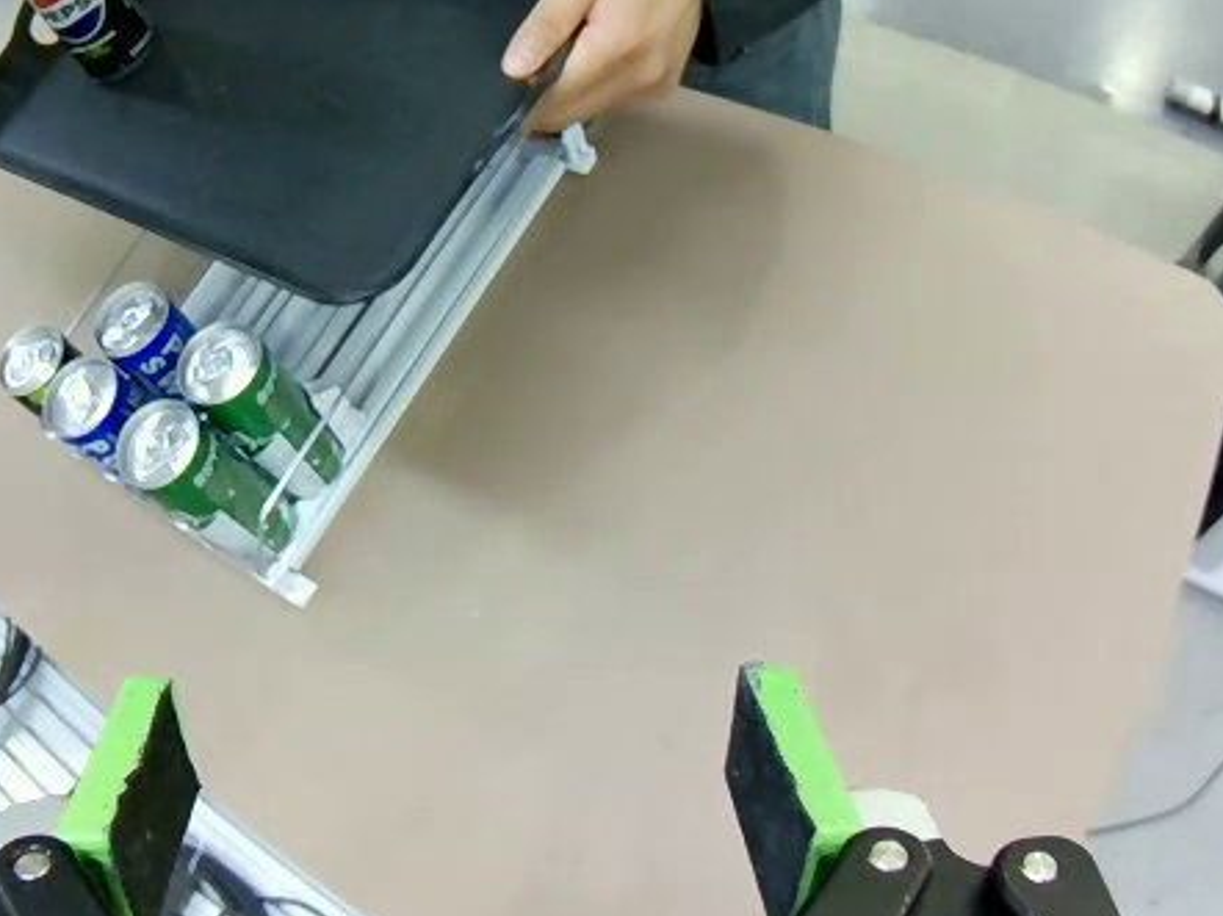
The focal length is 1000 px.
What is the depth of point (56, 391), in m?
0.55
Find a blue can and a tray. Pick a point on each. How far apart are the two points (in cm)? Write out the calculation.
Blue can: pixel (142, 330), depth ≈ 55.4 cm
Tray: pixel (316, 103), depth ≈ 51.2 cm
Gap in the image plane ≈ 16.0 cm
Depth gap = 55.4 − 51.2 = 4.2 cm
Straight-line distance = √(gap in the image plane² + depth gap²) = √(16.0² + 4.2²) = 16.5 cm
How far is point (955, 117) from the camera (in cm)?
174.0
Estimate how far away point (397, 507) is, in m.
0.62
